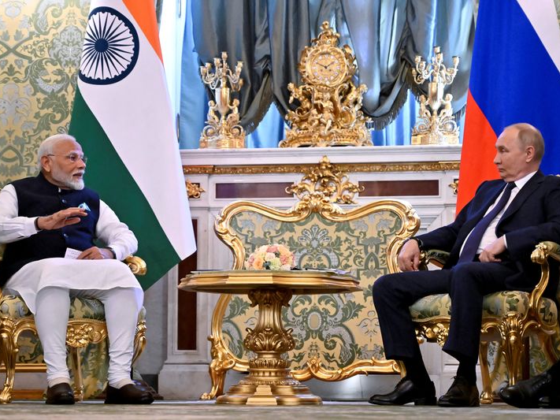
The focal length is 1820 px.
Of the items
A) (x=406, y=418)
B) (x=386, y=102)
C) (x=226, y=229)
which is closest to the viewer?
(x=406, y=418)

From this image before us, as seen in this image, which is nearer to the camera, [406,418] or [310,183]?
[406,418]

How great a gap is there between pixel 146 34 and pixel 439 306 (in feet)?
9.70

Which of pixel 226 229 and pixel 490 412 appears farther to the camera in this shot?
pixel 226 229

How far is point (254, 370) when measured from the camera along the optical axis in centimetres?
742

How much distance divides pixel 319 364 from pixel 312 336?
14 centimetres

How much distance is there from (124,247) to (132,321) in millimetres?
671

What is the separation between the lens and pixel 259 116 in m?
10.3

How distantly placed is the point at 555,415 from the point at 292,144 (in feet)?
17.1

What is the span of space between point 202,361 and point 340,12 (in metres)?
2.24

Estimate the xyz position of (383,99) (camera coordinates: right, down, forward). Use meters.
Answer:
(0.58, -0.62, 10.17)

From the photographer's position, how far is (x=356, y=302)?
864 cm

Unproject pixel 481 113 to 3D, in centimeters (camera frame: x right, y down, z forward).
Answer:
(100, -48, 903)

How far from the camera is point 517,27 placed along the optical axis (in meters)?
9.00

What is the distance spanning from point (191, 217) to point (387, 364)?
5.46 ft

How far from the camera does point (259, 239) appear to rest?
8.63 m

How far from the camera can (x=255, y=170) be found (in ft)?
31.6

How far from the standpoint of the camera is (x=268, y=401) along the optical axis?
7047 millimetres

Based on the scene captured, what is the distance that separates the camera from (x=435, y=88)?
384 inches

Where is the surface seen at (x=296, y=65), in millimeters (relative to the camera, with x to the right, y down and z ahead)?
(93, -811, 10236)

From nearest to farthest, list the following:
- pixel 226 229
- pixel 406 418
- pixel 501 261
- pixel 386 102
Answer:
pixel 406 418
pixel 501 261
pixel 226 229
pixel 386 102

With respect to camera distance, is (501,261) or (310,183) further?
(310,183)

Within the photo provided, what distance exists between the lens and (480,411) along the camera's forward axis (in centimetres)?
537
